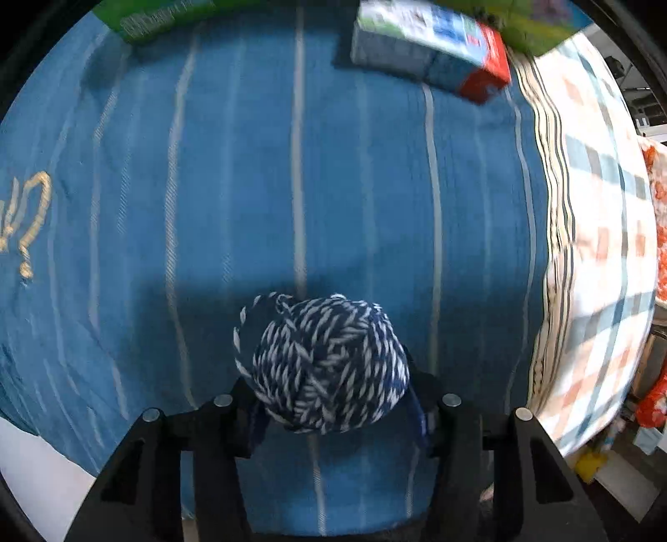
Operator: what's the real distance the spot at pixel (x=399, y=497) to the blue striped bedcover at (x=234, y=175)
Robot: 274 mm
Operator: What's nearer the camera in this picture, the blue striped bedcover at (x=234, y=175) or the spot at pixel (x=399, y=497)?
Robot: The blue striped bedcover at (x=234, y=175)
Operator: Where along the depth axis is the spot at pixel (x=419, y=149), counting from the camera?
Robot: 123 mm
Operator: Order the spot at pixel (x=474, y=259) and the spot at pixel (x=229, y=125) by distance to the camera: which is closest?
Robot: The spot at pixel (x=229, y=125)
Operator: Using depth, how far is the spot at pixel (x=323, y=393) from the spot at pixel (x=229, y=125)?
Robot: 140 mm
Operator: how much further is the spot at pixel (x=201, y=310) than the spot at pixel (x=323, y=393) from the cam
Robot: 55 mm
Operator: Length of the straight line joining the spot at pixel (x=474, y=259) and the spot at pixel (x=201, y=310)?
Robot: 161 mm
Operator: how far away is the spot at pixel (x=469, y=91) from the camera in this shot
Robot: 110 mm
